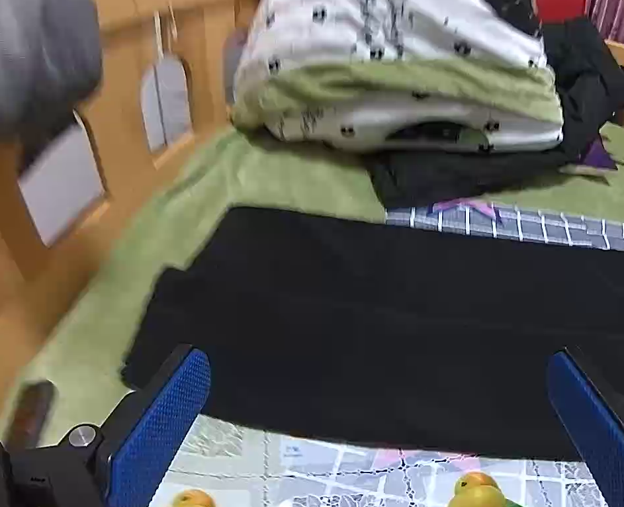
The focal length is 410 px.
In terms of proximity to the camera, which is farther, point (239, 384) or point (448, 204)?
point (448, 204)

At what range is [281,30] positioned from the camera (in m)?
0.662

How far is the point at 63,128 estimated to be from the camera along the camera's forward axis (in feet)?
1.516

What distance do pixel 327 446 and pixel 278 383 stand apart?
7.8 cm

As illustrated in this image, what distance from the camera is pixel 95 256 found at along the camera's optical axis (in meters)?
0.535

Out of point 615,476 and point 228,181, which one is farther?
point 228,181

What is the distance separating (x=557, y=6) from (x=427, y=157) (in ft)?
5.856

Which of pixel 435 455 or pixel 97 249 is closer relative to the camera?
pixel 435 455

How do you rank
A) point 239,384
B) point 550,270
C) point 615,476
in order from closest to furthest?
point 615,476
point 239,384
point 550,270

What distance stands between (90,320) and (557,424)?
537 millimetres

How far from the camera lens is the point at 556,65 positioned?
70.3 cm

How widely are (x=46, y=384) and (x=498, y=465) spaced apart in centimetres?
48.3

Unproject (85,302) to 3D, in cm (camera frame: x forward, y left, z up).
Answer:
(47.4, 30.0, -6.5)

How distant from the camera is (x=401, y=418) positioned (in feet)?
1.174

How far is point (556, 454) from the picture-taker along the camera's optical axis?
305 mm

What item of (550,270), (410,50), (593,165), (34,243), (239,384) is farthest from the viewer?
(593,165)

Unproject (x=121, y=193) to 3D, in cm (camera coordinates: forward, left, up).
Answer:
(58.3, 30.0, 8.8)

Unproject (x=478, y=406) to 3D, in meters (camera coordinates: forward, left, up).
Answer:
(0.354, -0.156, -0.151)

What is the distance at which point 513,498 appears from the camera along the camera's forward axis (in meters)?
0.285

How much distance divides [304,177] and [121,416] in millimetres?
651

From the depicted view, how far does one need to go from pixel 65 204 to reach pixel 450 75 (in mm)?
610

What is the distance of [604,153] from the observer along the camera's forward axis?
678mm

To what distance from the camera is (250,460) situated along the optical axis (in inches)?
13.26
